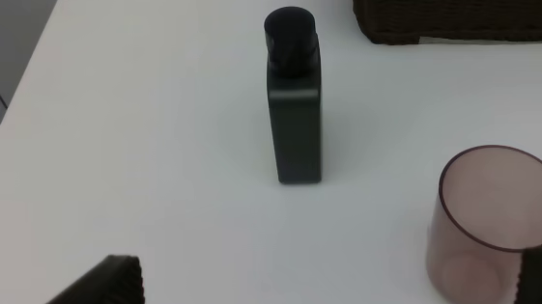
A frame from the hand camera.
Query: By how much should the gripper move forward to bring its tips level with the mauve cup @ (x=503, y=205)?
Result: 20.2 centimetres
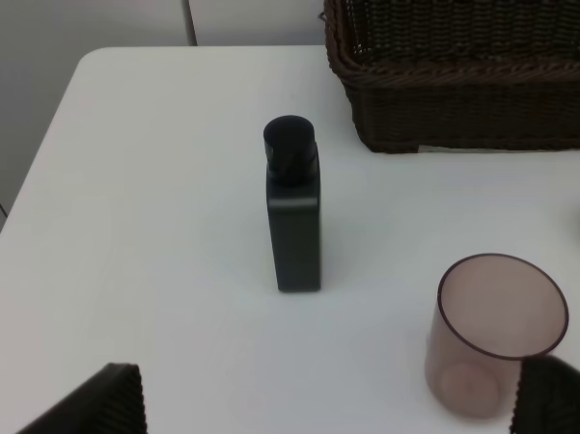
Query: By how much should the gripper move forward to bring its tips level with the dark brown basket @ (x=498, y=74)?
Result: 35.2 centimetres
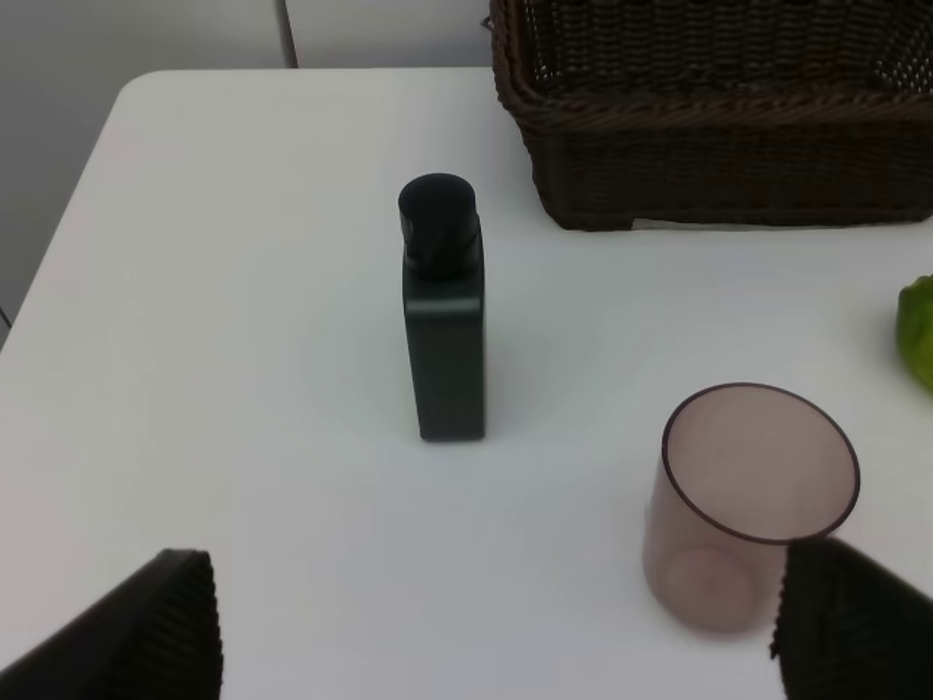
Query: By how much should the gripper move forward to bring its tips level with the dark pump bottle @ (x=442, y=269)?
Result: 23.5 centimetres
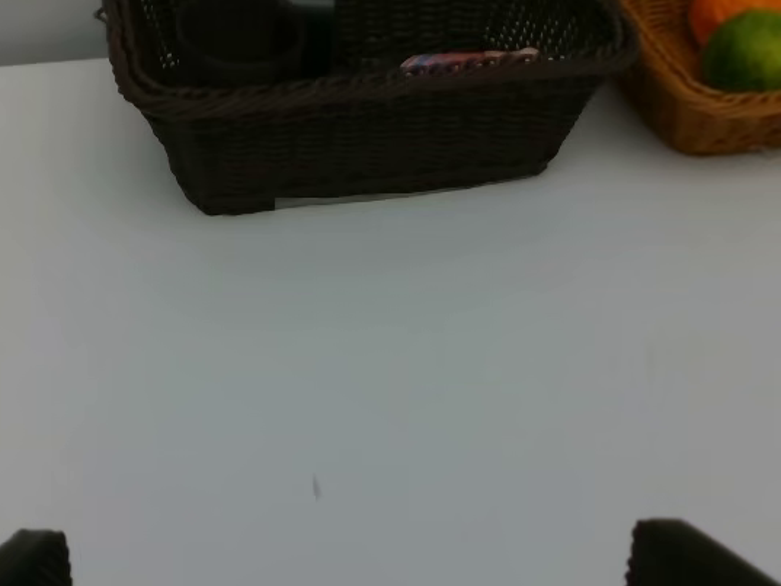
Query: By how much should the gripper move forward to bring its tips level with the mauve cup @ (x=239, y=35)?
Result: 43.3 centimetres
